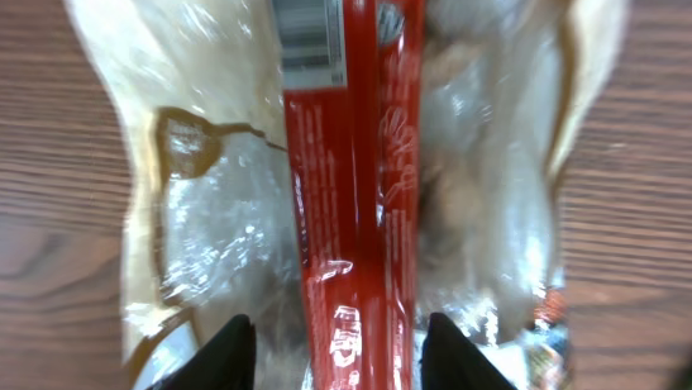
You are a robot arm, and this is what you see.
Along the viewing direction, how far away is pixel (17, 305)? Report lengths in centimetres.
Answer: 16.4 centimetres.
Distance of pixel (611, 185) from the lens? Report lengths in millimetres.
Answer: 123 millimetres.
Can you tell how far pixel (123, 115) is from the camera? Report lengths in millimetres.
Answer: 120 millimetres.
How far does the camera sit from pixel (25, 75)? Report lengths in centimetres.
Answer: 12.8 centimetres.
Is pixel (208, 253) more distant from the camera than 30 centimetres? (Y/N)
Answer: N.
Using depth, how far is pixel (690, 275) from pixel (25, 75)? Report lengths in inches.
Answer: 8.7 inches.
